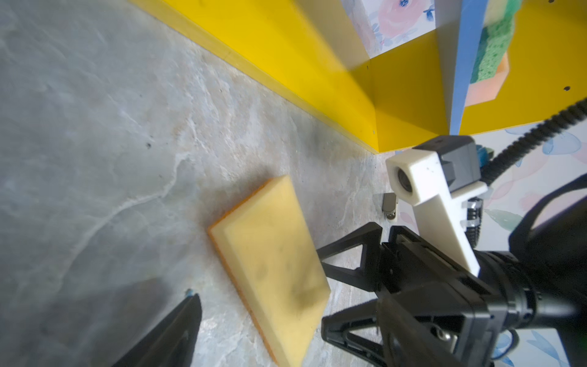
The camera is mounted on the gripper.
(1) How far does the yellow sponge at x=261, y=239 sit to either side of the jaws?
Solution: left: 1.5 centimetres
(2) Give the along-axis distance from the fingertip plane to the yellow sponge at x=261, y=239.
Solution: 4.0 centimetres
